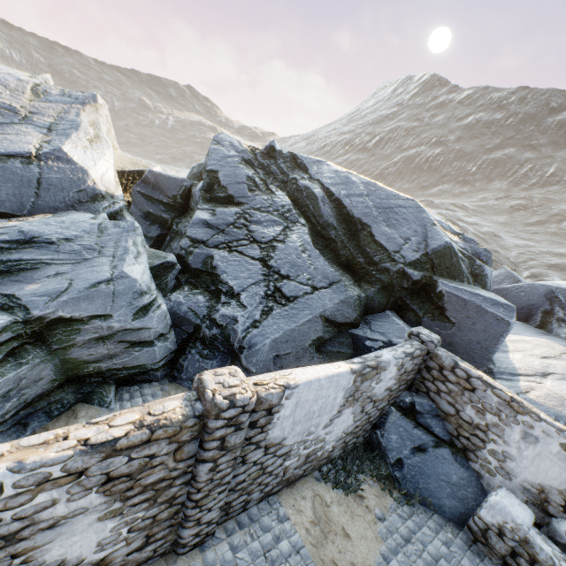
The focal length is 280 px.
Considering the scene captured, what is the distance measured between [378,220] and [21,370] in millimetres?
11172

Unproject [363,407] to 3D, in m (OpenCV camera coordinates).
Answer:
(1.88, 2.92, 6.64)

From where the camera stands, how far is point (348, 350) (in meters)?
9.27

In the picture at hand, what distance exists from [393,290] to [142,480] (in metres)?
8.69

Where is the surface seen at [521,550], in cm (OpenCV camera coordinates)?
(471, 529, 560)

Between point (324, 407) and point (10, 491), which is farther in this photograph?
point (324, 407)

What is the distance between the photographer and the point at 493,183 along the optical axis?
60.0 metres

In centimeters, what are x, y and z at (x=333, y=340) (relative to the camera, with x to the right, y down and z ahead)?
(162, 185, 902)

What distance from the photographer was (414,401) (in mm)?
7535

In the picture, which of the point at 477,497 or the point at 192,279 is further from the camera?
the point at 192,279

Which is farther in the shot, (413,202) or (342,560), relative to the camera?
(413,202)

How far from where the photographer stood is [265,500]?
5.78 metres

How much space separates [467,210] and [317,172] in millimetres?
47026

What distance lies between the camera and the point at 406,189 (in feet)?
216

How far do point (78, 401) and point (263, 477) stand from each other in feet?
15.4

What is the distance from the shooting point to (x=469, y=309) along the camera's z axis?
353 inches

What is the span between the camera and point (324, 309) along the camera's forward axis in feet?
26.1

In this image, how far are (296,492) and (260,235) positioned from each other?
7257 mm

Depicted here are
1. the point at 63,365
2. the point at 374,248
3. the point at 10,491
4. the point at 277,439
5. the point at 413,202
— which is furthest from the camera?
the point at 413,202

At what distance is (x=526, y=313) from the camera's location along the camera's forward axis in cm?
1327

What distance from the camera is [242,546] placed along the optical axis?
496 centimetres

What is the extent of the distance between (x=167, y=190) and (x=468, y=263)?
13.8 meters

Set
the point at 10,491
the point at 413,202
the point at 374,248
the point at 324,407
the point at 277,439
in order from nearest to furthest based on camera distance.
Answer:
the point at 10,491 → the point at 277,439 → the point at 324,407 → the point at 374,248 → the point at 413,202
